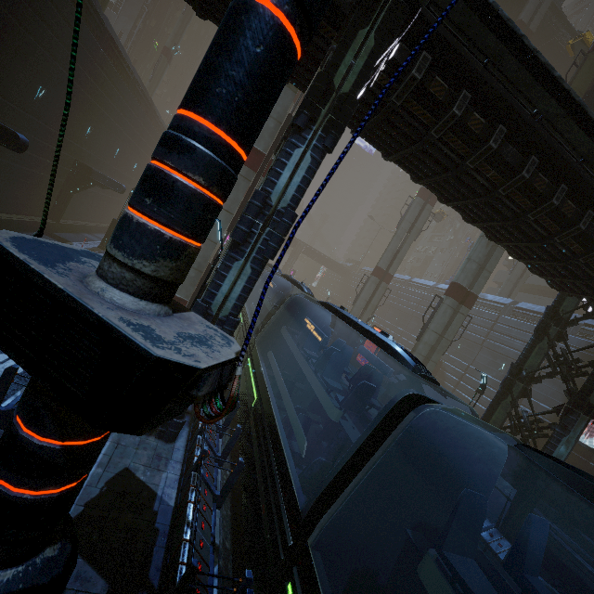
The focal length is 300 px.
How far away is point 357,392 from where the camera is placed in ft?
19.6

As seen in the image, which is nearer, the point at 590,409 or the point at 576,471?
the point at 576,471

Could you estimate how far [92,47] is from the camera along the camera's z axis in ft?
59.1

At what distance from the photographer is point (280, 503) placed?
5395mm

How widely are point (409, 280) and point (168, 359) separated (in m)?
49.7

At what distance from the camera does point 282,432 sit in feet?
22.2

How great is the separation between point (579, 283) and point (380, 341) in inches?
370

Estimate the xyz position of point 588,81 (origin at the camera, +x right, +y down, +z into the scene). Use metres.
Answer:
(18.87, -13.95, 19.20)

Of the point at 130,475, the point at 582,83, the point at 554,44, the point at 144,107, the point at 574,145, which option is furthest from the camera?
the point at 554,44

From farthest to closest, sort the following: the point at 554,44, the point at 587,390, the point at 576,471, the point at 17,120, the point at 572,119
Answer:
the point at 554,44 → the point at 17,120 → the point at 587,390 → the point at 572,119 → the point at 576,471

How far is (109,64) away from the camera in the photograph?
2030cm

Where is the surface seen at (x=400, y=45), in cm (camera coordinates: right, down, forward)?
(232, -565, 666)

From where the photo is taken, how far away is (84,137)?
2214cm

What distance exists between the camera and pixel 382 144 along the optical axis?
9.02 meters

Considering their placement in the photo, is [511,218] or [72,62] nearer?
[72,62]

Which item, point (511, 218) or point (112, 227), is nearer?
point (511, 218)

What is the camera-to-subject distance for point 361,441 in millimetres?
4625

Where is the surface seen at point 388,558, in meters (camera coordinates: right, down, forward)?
(1.41, 4.03, 4.58)

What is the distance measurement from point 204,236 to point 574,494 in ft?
97.9

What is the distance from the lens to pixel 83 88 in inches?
757

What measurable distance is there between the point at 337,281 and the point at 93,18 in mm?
58798

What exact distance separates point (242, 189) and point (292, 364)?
966 centimetres

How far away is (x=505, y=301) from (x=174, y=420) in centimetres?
3473
